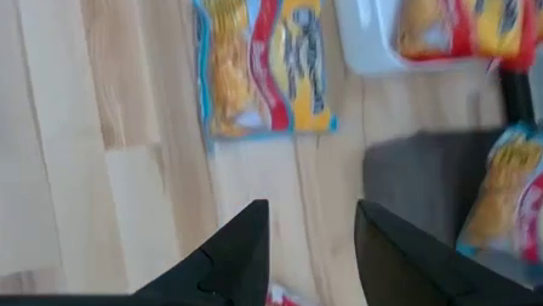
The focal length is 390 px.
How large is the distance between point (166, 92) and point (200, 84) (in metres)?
0.031

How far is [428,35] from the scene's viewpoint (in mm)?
345

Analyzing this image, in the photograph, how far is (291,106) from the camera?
320 mm

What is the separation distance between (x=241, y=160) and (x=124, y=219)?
4.19 inches

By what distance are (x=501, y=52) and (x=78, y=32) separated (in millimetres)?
338

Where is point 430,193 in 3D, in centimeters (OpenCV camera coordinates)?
(15.8, 4.0, 38.5)

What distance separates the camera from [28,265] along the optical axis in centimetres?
29.7

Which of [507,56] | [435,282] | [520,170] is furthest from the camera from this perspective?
[520,170]

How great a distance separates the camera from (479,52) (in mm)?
318

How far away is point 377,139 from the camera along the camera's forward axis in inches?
14.86

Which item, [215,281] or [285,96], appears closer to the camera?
[215,281]

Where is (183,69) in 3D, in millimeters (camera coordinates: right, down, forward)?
(-74, -71, 334)

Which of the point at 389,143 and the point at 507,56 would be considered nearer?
the point at 507,56

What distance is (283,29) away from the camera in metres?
0.316

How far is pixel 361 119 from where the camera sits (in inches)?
14.75

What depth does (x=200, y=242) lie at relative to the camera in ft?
1.082

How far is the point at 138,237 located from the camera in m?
0.317

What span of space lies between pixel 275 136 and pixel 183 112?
0.271 feet

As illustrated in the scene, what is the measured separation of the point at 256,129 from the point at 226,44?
7.1 centimetres

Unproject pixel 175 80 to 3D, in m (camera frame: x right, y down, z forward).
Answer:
(-0.081, -0.061, 0.331)

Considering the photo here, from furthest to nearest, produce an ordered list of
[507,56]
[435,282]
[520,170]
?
[520,170], [507,56], [435,282]

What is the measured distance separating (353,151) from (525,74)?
0.693 ft

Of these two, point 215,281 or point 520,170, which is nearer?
point 215,281
